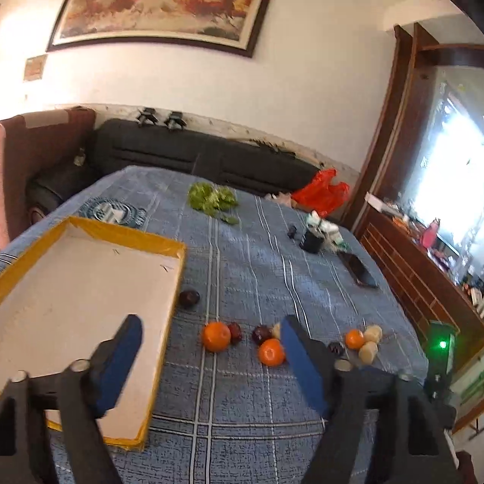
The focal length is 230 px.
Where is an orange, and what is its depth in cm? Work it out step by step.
Pixel: (215, 333)
Opposite edges: (216, 321), (216, 352)
Apparent span = 352 - 321 = 31 px
Actual span: about 3.7 cm
Depth = focal length * actual span / apparent span = 230 * 3.7 / 31 = 27.5 cm
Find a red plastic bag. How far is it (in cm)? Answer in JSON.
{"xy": [321, 196], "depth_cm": 124.7}
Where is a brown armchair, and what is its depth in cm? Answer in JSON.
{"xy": [30, 143], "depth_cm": 92.4}
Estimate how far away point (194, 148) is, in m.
1.50
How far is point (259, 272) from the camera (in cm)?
44.3
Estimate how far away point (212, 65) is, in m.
1.34
